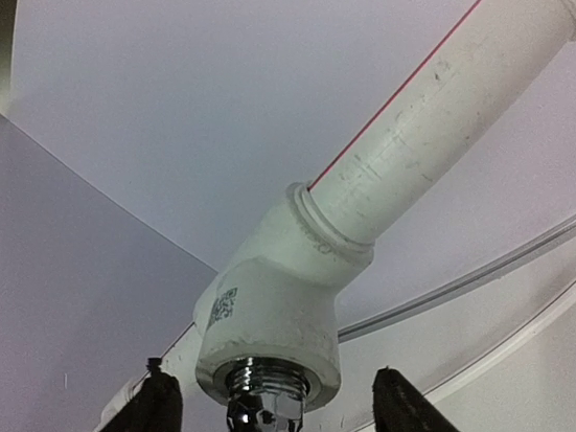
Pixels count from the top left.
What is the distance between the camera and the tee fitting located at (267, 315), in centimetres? ~9.0cm
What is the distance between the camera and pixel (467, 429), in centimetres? ~36.7cm
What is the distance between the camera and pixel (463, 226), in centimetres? ~50.6cm
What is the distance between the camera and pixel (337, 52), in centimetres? ~38.8cm
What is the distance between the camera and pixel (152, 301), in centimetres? ~67.9cm
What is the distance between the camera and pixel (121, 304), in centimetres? ~64.1cm
